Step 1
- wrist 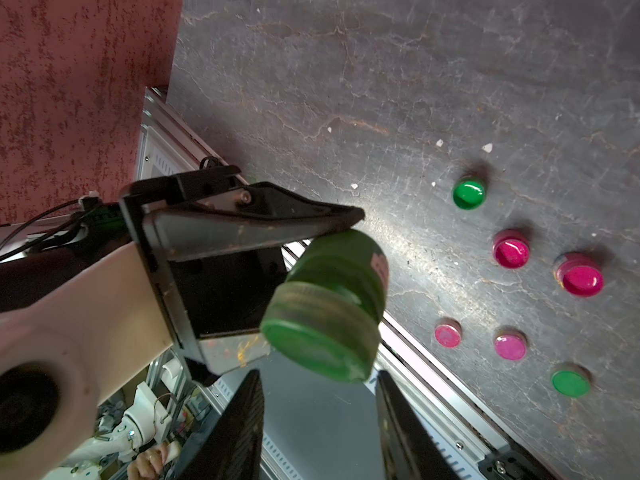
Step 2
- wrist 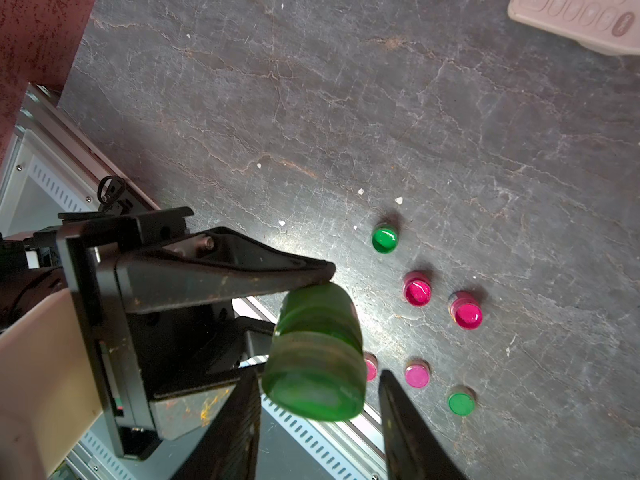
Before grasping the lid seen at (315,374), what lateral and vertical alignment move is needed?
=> left by 0.1 inches, up by 0.6 inches
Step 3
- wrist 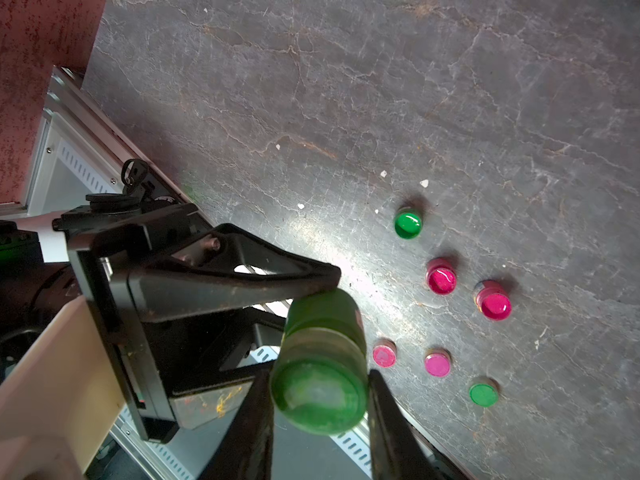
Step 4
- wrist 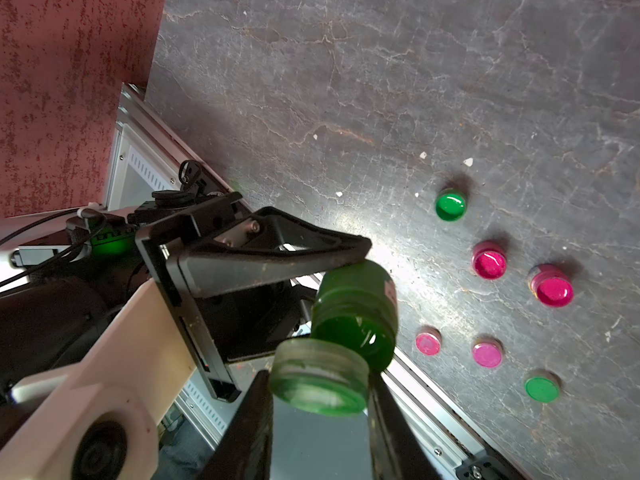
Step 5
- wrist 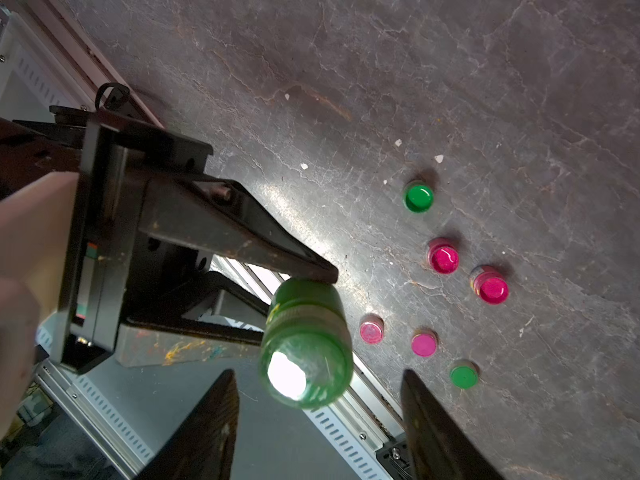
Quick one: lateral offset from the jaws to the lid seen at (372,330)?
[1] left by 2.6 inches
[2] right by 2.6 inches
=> 2
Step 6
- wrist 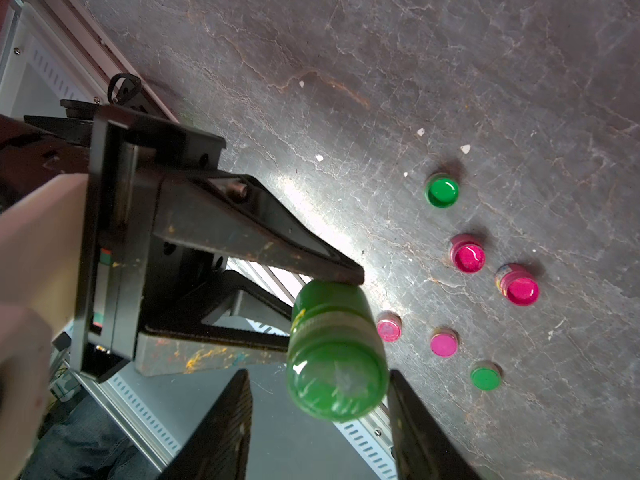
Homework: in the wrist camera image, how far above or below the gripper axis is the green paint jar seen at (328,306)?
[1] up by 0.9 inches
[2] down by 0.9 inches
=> 1
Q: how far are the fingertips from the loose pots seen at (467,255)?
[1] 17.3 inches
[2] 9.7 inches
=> 2
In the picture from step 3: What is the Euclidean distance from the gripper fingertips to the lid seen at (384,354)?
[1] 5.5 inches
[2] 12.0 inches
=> 2
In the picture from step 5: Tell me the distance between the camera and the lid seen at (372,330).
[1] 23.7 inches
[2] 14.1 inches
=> 2
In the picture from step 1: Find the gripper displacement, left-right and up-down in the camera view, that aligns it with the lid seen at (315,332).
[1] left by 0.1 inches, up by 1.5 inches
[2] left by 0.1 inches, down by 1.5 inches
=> 1
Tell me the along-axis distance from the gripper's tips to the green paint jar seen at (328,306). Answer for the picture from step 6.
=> 0.5 inches
